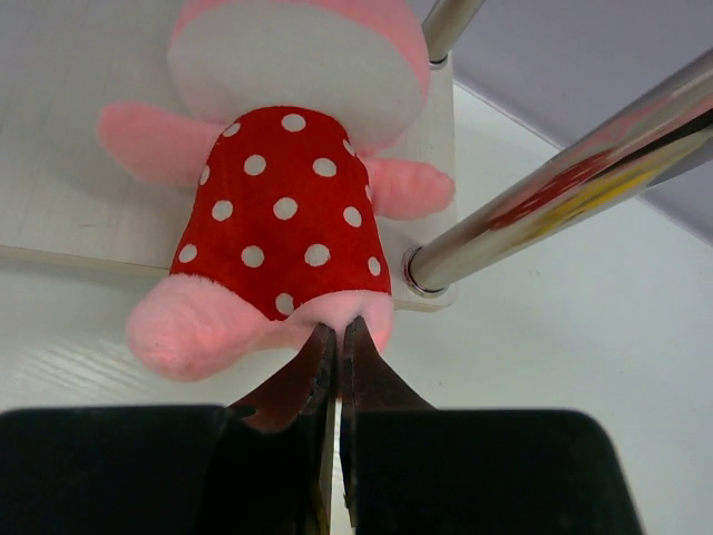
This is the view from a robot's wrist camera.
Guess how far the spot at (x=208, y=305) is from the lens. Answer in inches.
Maybe 5.4in.
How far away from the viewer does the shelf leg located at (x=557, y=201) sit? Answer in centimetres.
14.9cm.
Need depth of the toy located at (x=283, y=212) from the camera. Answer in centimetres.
Roughly 14.7cm from the viewpoint.
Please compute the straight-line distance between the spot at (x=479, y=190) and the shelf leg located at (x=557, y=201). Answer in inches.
It comes to 8.9in.
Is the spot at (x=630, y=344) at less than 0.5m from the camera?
yes
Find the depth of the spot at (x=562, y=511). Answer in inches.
Roughly 1.1in.
